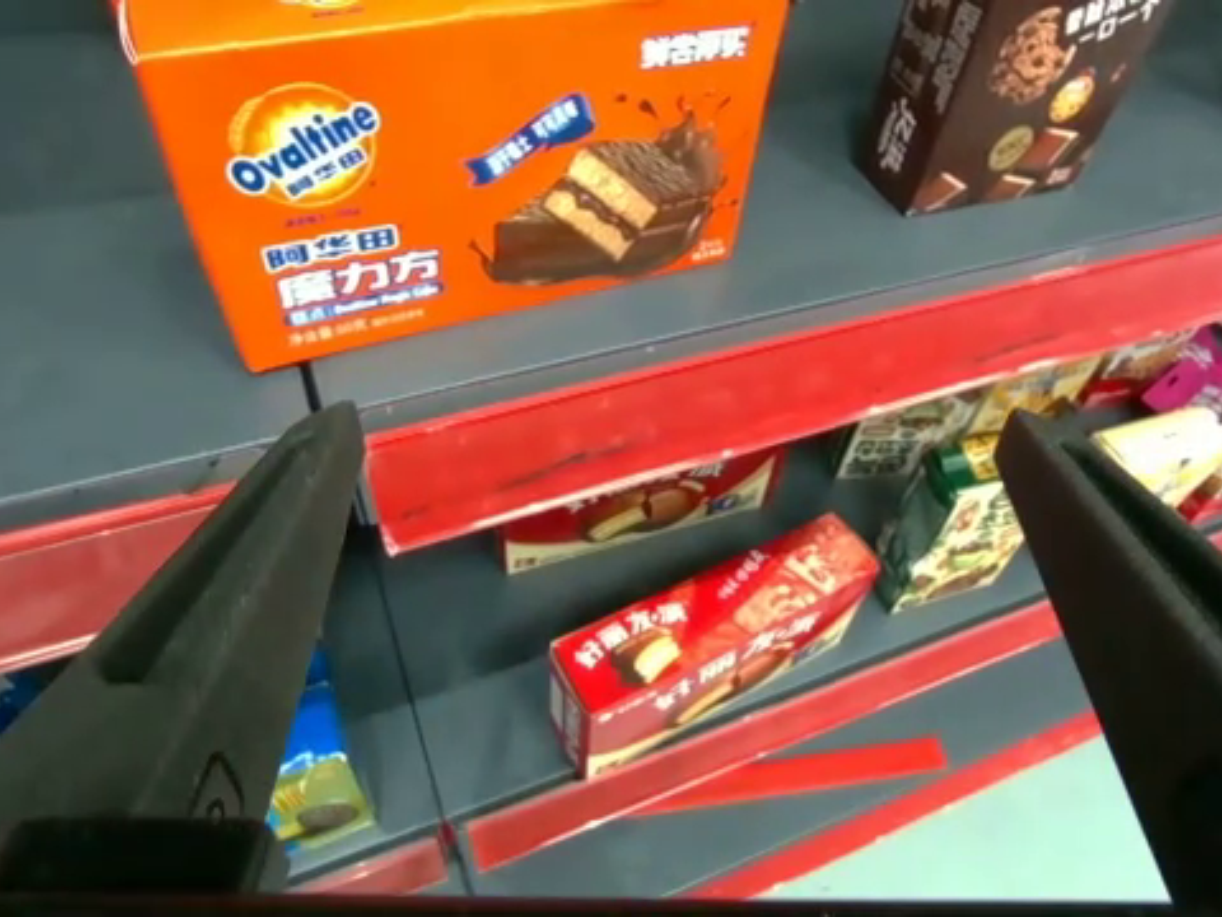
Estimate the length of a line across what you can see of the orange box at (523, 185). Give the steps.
Actual size ≈ 16.9 cm
Opposite edges: (176, 185), (747, 185)
Apparent size = 747 - 176 = 571 px
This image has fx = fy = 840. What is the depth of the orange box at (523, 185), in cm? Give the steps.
Distance from the camera = focal length × actual size / apparent size = 840 × 16.9 / 571 = 24.9 cm
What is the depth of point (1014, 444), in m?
0.12
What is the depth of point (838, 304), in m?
0.29
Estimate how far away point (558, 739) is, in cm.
57.5
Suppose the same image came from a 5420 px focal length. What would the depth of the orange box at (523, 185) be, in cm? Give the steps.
Distance from the camera = focal length × actual size / apparent size = 5420 × 16.9 / 571 = 160.4 cm
